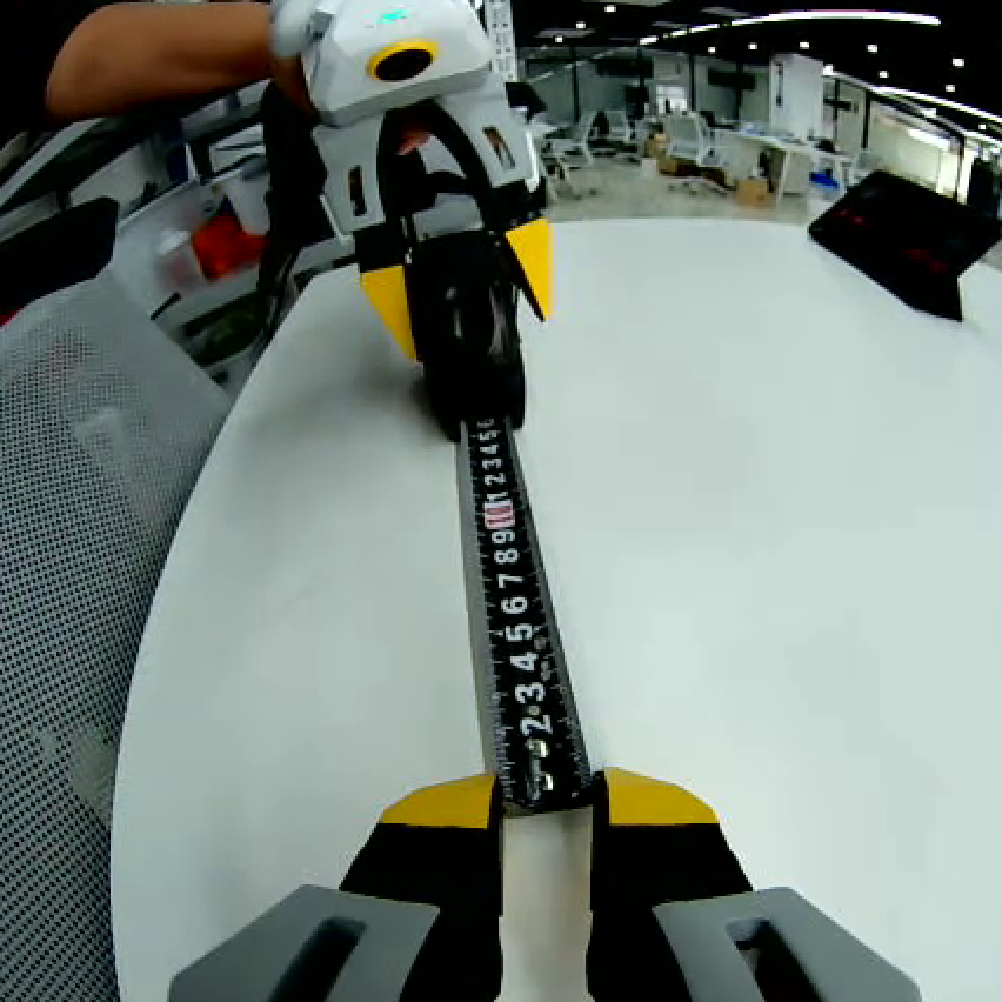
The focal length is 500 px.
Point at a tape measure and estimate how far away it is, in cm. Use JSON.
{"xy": [539, 763], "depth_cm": 11.8}
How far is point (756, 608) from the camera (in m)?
0.156
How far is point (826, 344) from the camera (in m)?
0.277
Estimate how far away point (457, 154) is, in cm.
18.0
